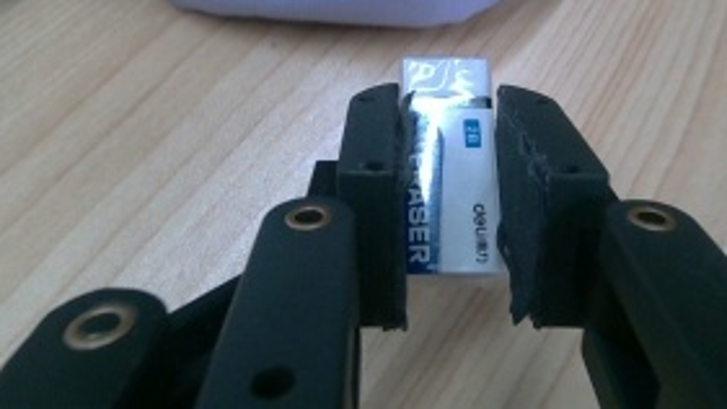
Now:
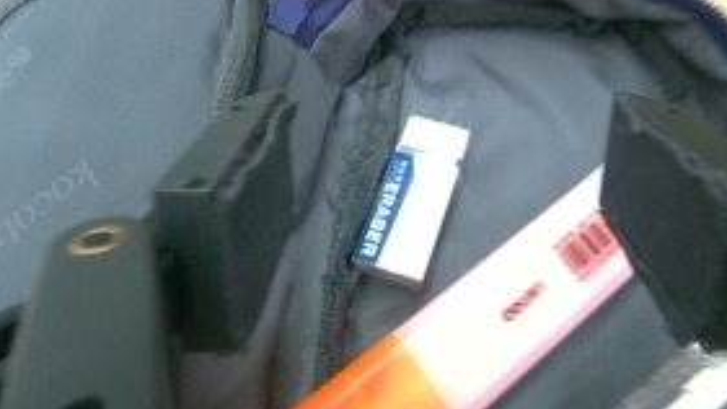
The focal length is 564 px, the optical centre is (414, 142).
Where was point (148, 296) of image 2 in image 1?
on the gripper
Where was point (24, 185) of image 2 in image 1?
out of view
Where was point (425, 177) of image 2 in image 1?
out of view
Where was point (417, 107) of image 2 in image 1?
out of view
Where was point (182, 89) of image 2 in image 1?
out of view
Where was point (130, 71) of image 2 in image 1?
out of view
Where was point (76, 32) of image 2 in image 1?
out of view
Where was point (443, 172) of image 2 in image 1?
out of view
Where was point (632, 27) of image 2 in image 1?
out of view
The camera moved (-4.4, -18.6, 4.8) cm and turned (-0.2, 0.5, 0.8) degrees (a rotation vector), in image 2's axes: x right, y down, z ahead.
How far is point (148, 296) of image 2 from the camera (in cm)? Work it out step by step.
Match in image 1: it moves with the camera, so can't triangulate
Estimated depth ~ 6.3 cm
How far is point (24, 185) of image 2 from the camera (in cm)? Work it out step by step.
Match in image 1: out of view, so can't triangulate
Estimated depth ~ 13.0 cm
